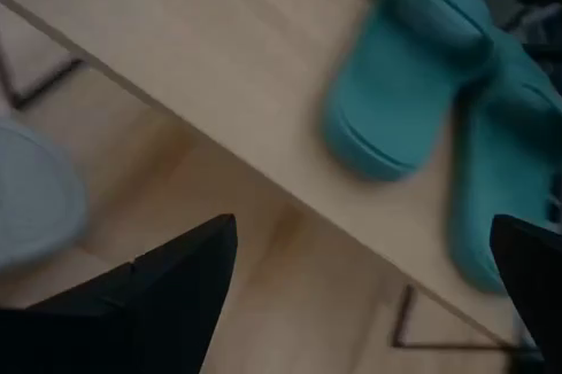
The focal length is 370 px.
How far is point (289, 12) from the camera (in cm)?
29.0
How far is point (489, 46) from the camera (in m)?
0.285
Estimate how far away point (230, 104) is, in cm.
23.3
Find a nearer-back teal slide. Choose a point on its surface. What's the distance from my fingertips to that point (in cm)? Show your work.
Where the fingertips would meet: at (365, 235), depth ≈ 11.0 cm
Nearer-back teal slide: at (422, 53), depth ≈ 29.5 cm
Ahead = object depth − fingertip depth = 29.5 − 11.0 = 18.5 cm
Right of the fingertips ≈ 6.2 cm
Down from the fingertips ≈ -11.3 cm
Total distance = √(ahead² + right² + down²) = √(18.5² + 6.2² + (-11.3)²) = 22.5 cm
